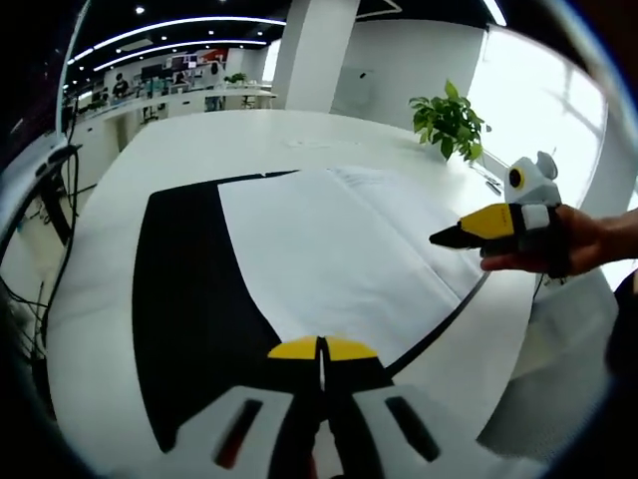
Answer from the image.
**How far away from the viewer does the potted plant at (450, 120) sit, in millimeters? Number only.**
666

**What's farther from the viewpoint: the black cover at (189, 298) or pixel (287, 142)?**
pixel (287, 142)

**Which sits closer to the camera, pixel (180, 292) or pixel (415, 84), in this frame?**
pixel (180, 292)

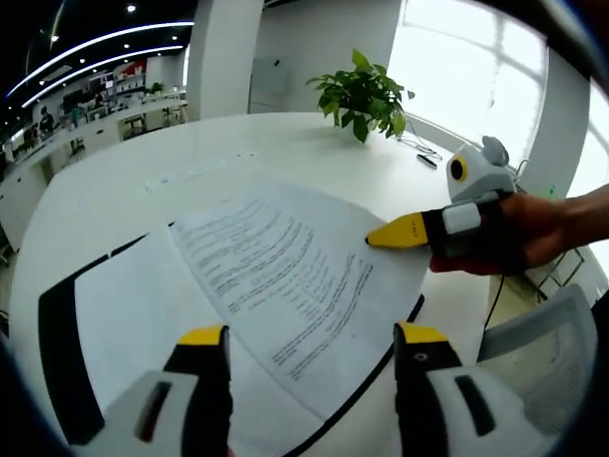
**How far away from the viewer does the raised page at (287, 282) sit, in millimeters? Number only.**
221

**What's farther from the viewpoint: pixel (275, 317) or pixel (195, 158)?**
pixel (195, 158)

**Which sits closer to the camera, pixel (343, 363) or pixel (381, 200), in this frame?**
pixel (343, 363)

